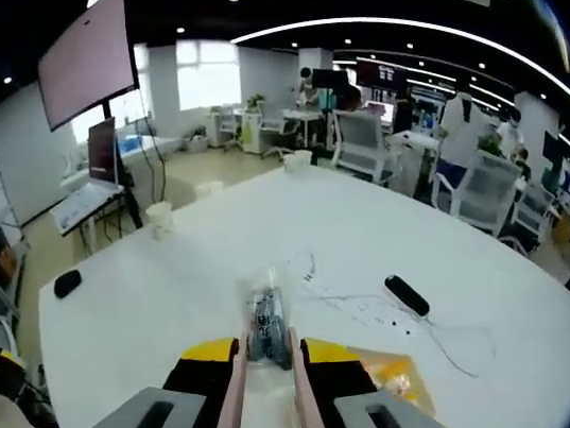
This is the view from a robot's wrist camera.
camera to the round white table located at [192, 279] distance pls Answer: 434 millimetres or so.
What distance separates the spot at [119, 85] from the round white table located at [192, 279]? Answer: My estimate is 546 millimetres.
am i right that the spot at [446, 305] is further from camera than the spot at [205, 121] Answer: no
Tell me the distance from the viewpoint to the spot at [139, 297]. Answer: 377 millimetres.
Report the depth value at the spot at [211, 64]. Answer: About 4264 millimetres.
